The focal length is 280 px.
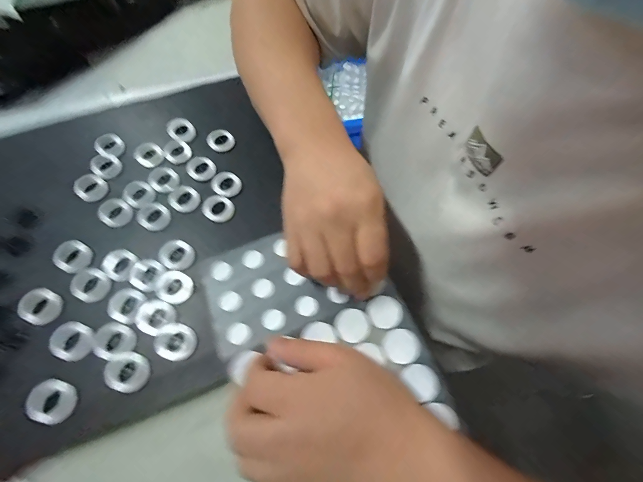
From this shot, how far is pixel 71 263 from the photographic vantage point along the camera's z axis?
0.268m

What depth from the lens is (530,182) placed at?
17.9 cm

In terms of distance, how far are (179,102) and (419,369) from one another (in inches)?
16.20

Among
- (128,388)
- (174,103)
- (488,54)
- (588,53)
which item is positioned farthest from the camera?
(174,103)

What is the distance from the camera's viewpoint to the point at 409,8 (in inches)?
9.15

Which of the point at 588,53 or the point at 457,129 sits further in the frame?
the point at 457,129

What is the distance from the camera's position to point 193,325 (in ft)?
0.819

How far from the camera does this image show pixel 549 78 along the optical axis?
0.527ft

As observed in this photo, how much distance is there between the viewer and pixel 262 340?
0.239 metres

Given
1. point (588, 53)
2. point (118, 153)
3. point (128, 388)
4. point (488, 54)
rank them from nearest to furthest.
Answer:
1. point (588, 53)
2. point (488, 54)
3. point (128, 388)
4. point (118, 153)

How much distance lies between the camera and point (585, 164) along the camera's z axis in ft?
0.500

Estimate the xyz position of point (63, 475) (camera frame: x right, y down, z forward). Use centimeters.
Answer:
(-18.8, 17.1, 20.7)

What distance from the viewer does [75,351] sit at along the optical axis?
235mm

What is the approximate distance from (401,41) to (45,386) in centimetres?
41.1

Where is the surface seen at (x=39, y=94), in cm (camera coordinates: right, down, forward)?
(-38.1, -19.8, 38.3)

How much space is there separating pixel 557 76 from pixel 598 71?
0.018 metres

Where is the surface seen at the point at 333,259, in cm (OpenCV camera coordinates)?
(0.9, 1.4, 21.4)

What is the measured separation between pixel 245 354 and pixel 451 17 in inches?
11.82

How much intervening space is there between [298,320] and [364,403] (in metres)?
0.091

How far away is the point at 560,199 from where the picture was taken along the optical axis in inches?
6.52

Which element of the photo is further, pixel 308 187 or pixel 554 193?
pixel 308 187

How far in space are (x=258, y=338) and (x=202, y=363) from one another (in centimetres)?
5.2

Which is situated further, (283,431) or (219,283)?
(219,283)
